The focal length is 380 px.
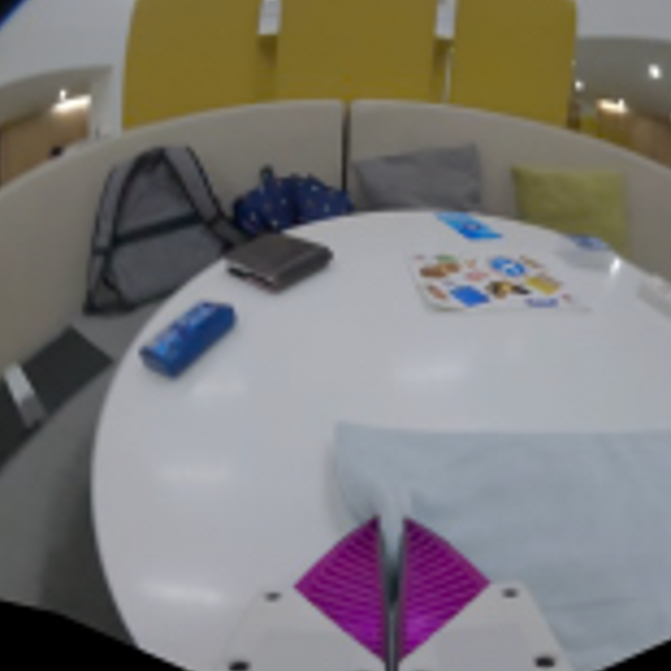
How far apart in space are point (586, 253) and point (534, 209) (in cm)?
70.7

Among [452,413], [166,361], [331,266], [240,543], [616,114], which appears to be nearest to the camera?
[240,543]

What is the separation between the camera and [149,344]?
1.091 ft

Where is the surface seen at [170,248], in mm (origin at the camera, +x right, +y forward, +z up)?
(-455, 950, 244)

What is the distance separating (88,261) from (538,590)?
4.052 feet

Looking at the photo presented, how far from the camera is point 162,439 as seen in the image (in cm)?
26.3

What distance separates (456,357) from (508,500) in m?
0.160

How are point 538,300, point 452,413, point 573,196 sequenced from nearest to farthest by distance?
point 452,413
point 538,300
point 573,196

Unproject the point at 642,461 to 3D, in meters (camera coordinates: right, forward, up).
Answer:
(0.227, 0.201, -0.089)

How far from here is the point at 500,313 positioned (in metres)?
0.387

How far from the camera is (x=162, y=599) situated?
160 millimetres

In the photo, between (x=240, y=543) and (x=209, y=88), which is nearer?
(x=240, y=543)

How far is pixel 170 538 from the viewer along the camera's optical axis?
0.641 ft

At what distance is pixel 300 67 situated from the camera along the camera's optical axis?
3.529 feet

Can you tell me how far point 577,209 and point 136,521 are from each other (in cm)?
131.2

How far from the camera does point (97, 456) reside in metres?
0.249

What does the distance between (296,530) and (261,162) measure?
1.176 m

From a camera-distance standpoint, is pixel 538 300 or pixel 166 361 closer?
pixel 166 361

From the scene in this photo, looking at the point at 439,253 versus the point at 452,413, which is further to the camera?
the point at 439,253

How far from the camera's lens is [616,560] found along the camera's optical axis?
0.473 ft

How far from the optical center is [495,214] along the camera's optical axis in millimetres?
1207

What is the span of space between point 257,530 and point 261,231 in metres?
0.924

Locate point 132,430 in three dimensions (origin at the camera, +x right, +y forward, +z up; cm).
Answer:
(-17.0, 27.1, -7.1)
